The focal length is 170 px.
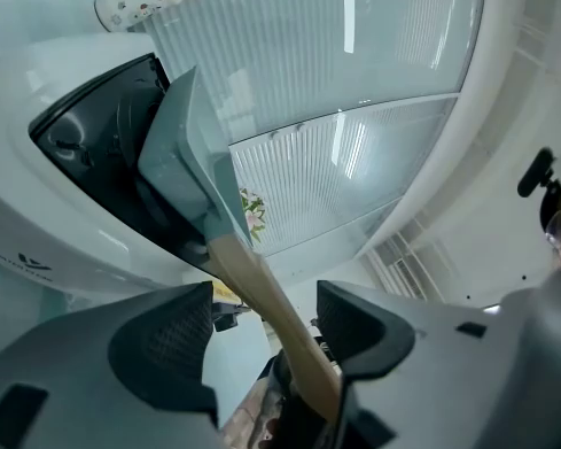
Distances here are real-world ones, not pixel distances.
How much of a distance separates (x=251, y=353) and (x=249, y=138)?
638mm

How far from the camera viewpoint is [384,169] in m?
1.07

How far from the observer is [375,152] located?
0.86 metres

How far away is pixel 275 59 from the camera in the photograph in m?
0.34

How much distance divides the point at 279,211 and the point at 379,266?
324.8 cm

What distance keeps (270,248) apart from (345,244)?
1.31m

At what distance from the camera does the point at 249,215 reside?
0.56 metres

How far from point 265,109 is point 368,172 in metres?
0.83

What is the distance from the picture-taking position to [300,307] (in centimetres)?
335.5

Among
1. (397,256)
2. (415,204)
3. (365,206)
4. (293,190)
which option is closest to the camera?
(293,190)

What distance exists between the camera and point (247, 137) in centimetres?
51.9

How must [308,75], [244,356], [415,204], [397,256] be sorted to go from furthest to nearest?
[397,256] > [415,204] > [308,75] > [244,356]

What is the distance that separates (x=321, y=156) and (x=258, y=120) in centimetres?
36.3

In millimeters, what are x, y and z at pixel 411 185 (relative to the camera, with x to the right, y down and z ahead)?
(1295, -343, 1471)

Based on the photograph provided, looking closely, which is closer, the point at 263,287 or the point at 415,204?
the point at 263,287

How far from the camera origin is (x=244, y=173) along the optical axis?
656 mm

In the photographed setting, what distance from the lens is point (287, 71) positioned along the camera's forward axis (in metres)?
0.38

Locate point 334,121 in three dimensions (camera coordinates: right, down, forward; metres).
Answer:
(0.214, -0.390, 0.581)

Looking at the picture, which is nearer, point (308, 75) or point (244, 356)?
point (244, 356)

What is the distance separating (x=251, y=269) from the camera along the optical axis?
88 millimetres

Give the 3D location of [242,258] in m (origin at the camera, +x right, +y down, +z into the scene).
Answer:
(-0.019, 0.018, 0.089)

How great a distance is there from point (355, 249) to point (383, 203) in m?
1.53

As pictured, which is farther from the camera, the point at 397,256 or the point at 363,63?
the point at 397,256
